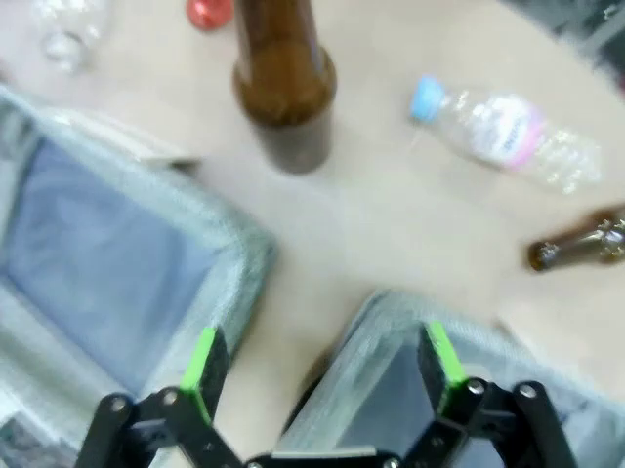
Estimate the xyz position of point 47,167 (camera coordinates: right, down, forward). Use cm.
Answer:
(-25.8, -7.1, 27.2)

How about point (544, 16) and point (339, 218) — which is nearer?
point (339, 218)

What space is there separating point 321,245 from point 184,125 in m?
0.15

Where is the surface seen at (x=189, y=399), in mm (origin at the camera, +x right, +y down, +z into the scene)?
(-36, 46, 92)

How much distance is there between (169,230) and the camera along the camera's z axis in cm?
27.0

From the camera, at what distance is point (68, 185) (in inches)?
10.77

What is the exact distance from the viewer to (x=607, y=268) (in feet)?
0.86

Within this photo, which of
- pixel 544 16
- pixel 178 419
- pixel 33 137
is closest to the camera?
pixel 178 419

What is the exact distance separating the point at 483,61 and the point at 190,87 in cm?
26.8

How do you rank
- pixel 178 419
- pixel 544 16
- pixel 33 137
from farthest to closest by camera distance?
pixel 544 16 > pixel 33 137 > pixel 178 419

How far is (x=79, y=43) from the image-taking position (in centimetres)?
28.5

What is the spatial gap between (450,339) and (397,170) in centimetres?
14.0

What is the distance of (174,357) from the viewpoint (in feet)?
0.84

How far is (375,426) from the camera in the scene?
26.0cm

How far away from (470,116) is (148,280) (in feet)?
0.92

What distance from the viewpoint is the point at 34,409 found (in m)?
0.20

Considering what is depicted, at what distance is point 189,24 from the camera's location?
283 mm

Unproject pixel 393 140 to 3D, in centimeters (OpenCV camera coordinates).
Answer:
(6.4, -8.0, 27.4)

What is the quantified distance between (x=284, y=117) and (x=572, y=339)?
12.24 inches

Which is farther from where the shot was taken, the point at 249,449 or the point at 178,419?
the point at 249,449

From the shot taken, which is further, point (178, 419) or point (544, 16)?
point (544, 16)

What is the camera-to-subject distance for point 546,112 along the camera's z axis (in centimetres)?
27.2

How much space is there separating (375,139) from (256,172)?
3.87 inches
